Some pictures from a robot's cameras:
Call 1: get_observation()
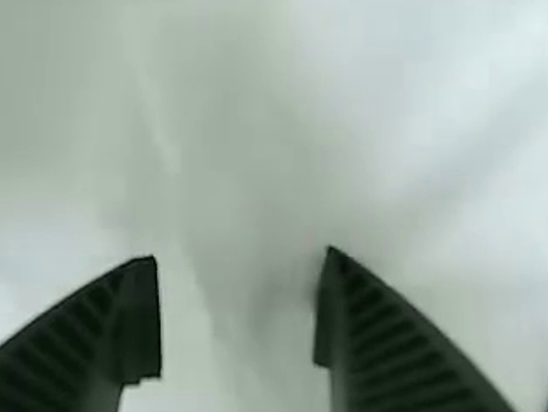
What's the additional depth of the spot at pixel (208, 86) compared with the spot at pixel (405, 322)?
0.026 meters.
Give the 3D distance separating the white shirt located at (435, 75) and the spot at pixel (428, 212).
0.025 meters.
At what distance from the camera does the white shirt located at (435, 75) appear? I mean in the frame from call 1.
0.136 meters.
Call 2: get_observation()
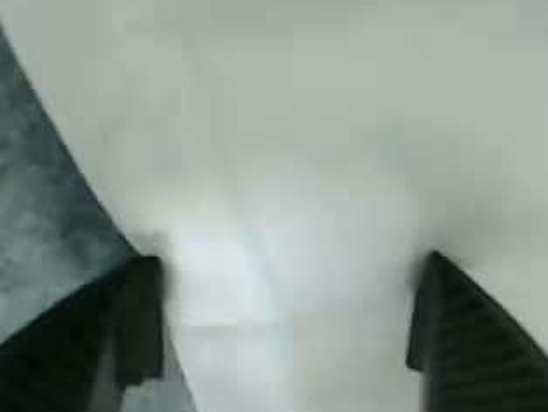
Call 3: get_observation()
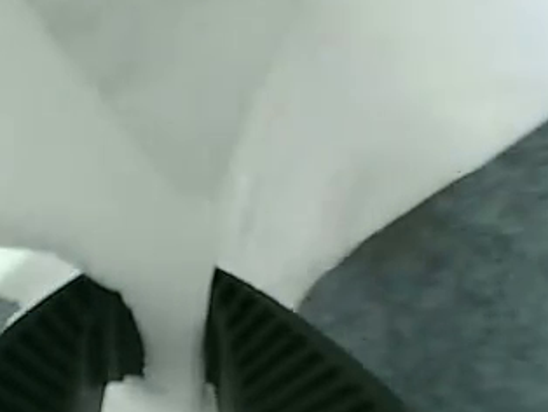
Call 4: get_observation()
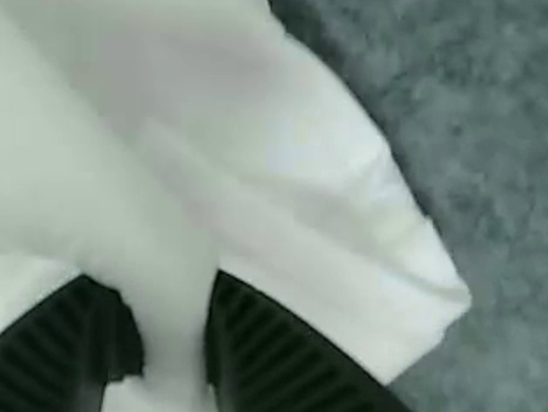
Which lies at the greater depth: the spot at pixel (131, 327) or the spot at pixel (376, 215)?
The spot at pixel (376, 215).
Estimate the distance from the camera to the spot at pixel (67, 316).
0.120 meters.
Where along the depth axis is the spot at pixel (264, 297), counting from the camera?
0.130 meters.
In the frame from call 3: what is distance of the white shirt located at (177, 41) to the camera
0.196 meters.
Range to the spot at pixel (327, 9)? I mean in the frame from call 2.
0.106 meters.
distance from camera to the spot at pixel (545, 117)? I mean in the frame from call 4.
0.175 meters.
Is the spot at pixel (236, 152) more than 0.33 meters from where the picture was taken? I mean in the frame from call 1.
No.
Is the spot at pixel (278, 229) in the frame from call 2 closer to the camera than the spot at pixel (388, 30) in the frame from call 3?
Yes.
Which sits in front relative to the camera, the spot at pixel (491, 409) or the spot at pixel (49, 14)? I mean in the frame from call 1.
The spot at pixel (491, 409).
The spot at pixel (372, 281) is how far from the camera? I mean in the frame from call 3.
0.219 meters.
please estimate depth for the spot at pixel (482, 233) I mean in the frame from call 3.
0.216 meters.
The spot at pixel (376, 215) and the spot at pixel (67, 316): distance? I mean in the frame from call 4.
0.071 meters.
